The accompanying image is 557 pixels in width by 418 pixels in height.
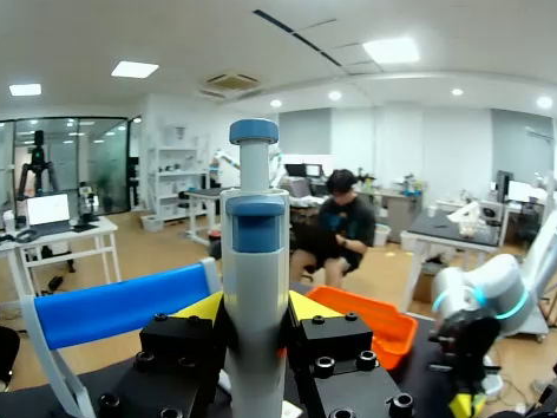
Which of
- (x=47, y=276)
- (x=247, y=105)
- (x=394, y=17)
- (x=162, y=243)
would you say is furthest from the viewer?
(x=247, y=105)

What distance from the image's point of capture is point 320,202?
2548mm

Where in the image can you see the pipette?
[255, 246]

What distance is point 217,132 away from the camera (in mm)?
5233

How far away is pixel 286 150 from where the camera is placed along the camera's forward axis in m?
6.372

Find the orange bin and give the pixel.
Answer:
[366,317]

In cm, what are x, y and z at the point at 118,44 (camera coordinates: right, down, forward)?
(-180.6, -191.6, 198.9)

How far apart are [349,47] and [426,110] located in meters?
2.621

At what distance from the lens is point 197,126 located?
15.906 feet

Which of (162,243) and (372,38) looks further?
(162,243)

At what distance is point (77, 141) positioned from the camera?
158.35 inches

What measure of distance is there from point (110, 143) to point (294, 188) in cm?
466.1

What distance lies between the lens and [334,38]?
90.82 inches

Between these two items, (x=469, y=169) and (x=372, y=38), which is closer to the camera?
(x=372, y=38)

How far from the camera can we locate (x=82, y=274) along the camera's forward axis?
6.888ft

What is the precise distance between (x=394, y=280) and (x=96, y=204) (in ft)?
9.387

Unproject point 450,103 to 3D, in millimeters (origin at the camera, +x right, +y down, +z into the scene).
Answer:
(3392, -1972, 3705)

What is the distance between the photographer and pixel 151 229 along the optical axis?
3883 mm

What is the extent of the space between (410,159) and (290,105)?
2882 mm
